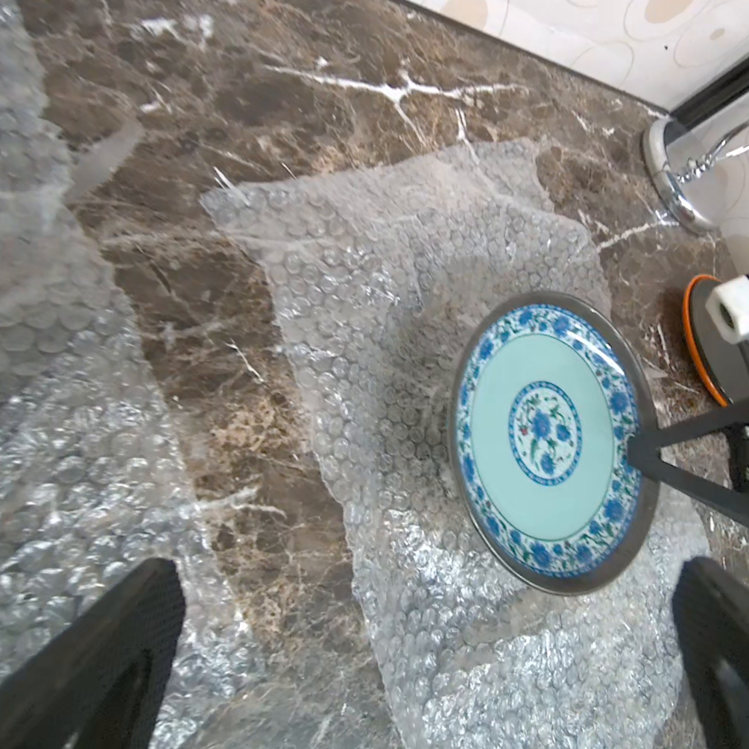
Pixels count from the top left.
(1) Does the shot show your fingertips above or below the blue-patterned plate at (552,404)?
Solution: below
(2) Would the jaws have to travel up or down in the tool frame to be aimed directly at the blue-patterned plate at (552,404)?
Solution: down
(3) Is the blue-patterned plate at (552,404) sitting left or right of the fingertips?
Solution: right
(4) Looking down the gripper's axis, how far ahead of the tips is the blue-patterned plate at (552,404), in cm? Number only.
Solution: 17.6
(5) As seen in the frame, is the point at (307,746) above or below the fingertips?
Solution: below
